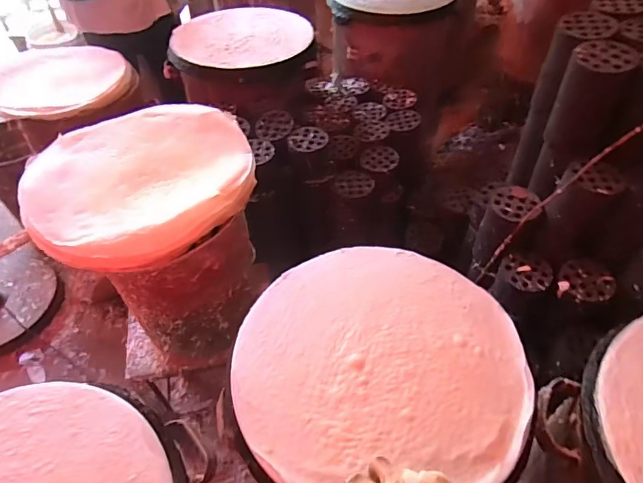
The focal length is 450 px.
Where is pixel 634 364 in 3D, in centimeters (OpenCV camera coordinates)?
(39.5, 15.5, 56.2)

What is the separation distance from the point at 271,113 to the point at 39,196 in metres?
0.58

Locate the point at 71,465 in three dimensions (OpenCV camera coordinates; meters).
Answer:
(-0.280, 0.250, 0.499)

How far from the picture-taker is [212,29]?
1.25 m

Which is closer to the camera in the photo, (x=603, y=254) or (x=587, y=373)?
(x=587, y=373)

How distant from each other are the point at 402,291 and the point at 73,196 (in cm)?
55.0

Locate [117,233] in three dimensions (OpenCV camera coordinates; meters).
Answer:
(-0.313, -0.012, 0.685)

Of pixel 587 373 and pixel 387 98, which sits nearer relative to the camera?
pixel 587 373

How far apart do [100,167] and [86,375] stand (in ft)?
3.04

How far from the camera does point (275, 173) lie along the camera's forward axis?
107.3 cm

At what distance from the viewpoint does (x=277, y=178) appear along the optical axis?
3.537 feet

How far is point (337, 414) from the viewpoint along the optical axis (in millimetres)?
530

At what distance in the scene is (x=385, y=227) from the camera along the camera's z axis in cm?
115.4

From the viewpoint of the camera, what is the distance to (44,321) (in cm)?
150.2

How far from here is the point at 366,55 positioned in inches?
53.48

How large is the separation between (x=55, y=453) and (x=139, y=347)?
498mm

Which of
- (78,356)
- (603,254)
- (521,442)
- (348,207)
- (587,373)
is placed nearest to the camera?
(521,442)

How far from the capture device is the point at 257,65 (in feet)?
3.78

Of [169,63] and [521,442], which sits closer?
[521,442]

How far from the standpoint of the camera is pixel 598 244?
0.89 metres

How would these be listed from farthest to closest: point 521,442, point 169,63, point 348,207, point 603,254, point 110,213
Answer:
1. point 169,63
2. point 348,207
3. point 603,254
4. point 110,213
5. point 521,442

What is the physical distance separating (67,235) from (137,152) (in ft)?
0.69

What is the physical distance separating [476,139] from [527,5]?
0.47 meters
